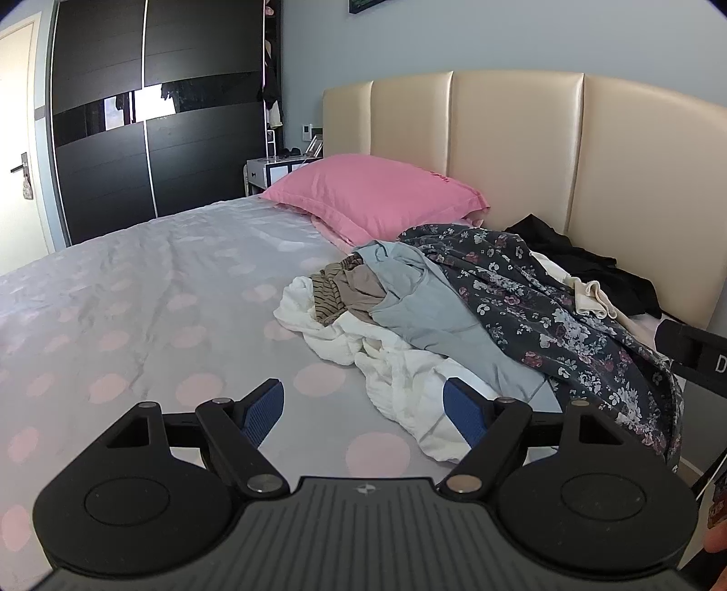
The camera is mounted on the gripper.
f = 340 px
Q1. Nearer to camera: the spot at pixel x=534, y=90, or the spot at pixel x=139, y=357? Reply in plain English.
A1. Looks like the spot at pixel x=139, y=357.

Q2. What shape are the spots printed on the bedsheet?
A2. The spots on the bedsheet are round.

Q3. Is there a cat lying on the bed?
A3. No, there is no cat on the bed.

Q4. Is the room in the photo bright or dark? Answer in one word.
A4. Bright

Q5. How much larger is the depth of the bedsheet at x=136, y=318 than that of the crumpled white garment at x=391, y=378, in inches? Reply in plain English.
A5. Around 7.1 inches deeper.

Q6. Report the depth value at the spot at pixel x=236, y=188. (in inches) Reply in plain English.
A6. The camera is 91.9 inches from the spot at pixel x=236, y=188.

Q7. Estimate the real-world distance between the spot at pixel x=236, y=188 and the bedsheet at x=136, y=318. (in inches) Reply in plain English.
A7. I get 79.4 inches.

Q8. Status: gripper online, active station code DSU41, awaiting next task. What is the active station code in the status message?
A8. The code is DSU41.

